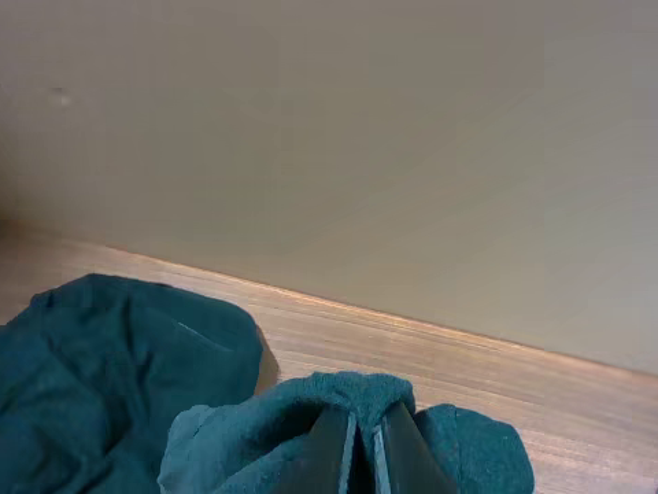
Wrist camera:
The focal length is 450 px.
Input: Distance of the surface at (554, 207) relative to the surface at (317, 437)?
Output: 500mm.
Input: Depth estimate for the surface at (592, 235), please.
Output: 505mm.
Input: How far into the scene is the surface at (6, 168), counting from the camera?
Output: 662mm.
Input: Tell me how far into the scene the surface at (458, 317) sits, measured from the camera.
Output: 676mm.
